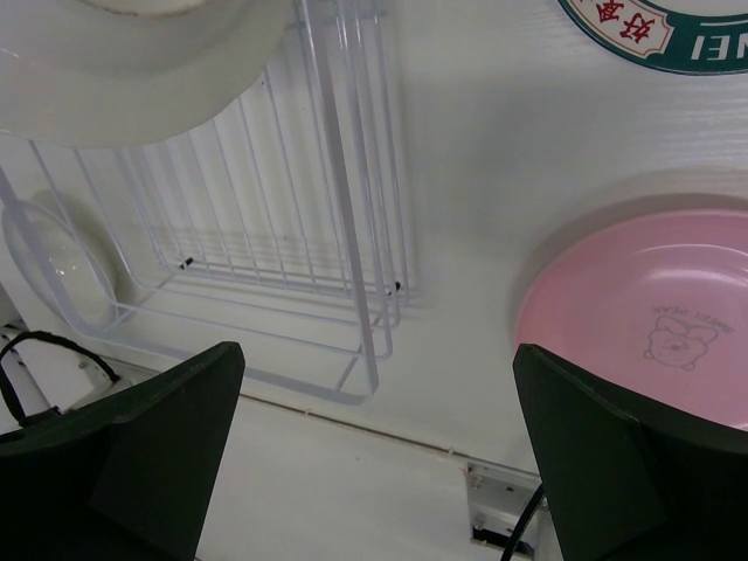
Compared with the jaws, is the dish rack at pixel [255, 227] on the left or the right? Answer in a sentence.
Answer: For alignment with the dish rack at pixel [255, 227], the direction of travel is left.
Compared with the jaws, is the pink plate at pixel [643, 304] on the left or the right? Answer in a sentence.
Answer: For alignment with the pink plate at pixel [643, 304], the direction of travel is right.
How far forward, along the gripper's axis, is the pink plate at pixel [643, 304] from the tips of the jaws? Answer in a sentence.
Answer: Counting only the direction the gripper points, the pink plate at pixel [643, 304] is ahead of the jaw tips by 9.5 cm.
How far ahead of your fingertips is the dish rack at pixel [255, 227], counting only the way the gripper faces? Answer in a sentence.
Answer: Counting only the direction the gripper points, the dish rack at pixel [255, 227] is ahead of the jaw tips by 22.3 cm.
